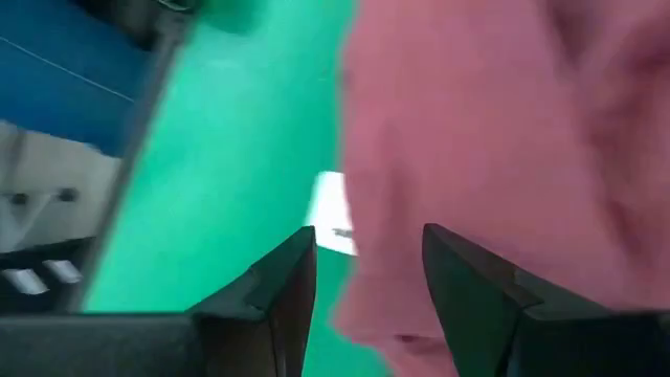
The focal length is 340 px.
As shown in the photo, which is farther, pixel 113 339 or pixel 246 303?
pixel 246 303

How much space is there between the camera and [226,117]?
20.5 centimetres

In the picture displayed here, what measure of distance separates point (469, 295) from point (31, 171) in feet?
7.237

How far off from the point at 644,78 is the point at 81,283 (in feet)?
1.186

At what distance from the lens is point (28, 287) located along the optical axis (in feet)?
1.344

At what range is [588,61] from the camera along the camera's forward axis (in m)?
0.116

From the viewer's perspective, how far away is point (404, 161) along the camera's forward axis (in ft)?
0.467

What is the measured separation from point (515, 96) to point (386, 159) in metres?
0.053

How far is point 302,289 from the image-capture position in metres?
0.082

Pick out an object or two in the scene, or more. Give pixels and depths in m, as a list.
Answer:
- white label (337, 227): 0.181 m

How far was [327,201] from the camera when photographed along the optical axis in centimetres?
18.2

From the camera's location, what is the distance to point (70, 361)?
3.6 cm

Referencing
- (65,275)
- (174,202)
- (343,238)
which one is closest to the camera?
(343,238)

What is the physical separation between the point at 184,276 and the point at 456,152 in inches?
7.44

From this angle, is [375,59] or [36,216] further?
[36,216]

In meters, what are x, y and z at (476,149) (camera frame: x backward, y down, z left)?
(-0.129, -0.015, -0.054)

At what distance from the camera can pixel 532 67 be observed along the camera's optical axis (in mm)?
121

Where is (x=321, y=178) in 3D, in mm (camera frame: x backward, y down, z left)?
(-183, -5, 7)
